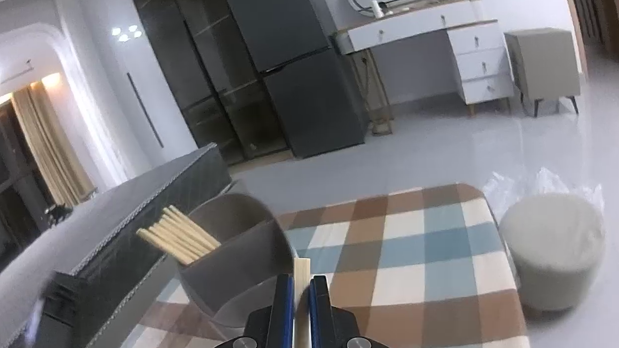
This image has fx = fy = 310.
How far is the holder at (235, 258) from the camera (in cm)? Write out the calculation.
Real size ≈ 11.2 cm
Edges: (188, 296), (275, 217)
Size in pixels = √((275 - 188)² + (296 - 217)²) = 118 px
Distance = focal length × real size / size in pixels = 310 × 11.2 / 118 = 29.4 cm
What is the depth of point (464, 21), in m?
1.32
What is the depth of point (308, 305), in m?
0.11
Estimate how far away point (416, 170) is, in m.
1.35
